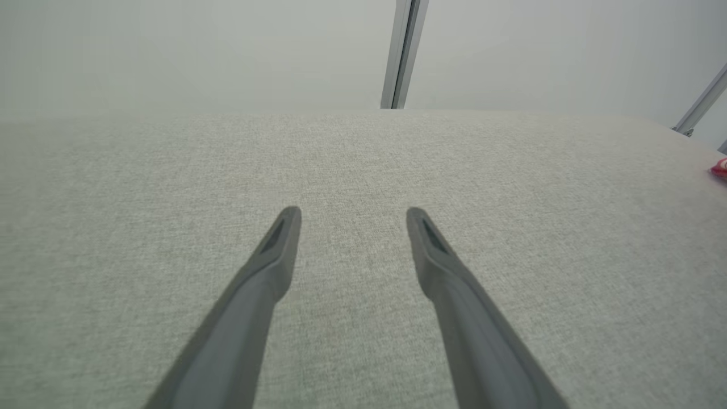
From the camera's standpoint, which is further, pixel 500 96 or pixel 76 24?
pixel 500 96

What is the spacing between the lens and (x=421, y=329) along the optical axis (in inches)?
5.25

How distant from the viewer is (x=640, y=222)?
0.686 ft

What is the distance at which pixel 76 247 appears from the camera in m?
0.148

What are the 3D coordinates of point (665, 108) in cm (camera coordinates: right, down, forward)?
(98.1, -27.9, 86.4)

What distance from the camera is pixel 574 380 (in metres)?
0.122

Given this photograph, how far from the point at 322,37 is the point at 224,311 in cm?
58.7

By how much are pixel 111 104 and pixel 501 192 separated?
0.713 meters

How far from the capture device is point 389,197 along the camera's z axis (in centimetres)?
20.4

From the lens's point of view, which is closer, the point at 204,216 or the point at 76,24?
the point at 204,216

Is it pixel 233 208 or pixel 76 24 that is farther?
pixel 76 24

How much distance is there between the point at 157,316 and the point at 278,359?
2.39 inches

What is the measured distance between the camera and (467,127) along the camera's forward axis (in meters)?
0.311

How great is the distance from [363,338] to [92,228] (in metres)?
0.170

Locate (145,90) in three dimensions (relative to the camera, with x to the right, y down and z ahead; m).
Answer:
(-0.429, -0.206, 0.535)

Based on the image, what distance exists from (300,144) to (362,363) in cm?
19.3

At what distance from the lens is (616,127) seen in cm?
36.3

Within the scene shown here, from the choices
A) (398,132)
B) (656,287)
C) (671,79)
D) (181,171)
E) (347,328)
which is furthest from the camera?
(671,79)

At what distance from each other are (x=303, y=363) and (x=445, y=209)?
5.18 inches

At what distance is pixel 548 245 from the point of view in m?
0.183

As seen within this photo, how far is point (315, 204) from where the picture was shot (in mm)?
191

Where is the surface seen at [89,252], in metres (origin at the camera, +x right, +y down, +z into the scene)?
(-0.150, 0.032, 0.146)

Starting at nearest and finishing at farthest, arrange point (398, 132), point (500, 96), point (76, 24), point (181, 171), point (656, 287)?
point (656, 287) < point (181, 171) < point (398, 132) < point (76, 24) < point (500, 96)
